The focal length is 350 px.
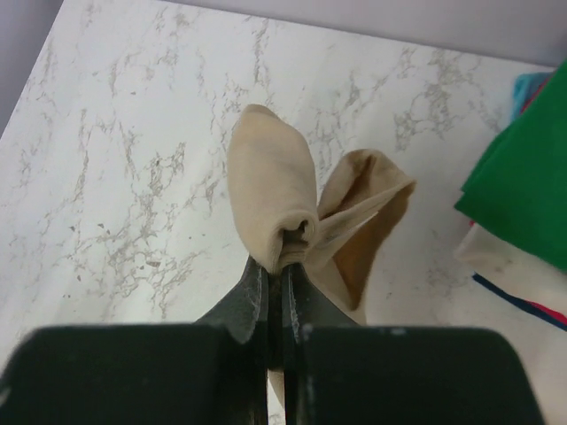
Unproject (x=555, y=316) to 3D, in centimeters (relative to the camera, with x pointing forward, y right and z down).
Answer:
(29.1, 23.3, 8.8)

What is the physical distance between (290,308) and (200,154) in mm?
456

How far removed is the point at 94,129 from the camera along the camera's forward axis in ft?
1.97

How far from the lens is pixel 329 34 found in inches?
18.71

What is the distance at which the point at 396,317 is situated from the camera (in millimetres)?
384

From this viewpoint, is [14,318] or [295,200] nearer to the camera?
[295,200]

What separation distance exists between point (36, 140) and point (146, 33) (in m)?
0.29

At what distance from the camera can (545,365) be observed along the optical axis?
0.33 meters

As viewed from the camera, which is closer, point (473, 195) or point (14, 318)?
point (473, 195)

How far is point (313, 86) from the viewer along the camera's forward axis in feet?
1.54

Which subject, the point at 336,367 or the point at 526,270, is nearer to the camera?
the point at 336,367

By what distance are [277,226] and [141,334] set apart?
8.8cm

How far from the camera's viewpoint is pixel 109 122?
0.59 metres

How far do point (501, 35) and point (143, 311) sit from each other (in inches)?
22.15

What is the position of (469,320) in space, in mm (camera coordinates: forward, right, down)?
(360, 196, 113)

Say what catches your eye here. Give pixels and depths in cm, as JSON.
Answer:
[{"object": "folded tan fabric t-shirt", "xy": [270, 177], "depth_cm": 15.1}]

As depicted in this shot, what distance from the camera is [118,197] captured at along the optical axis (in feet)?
1.82

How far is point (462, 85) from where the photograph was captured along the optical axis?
40.4cm
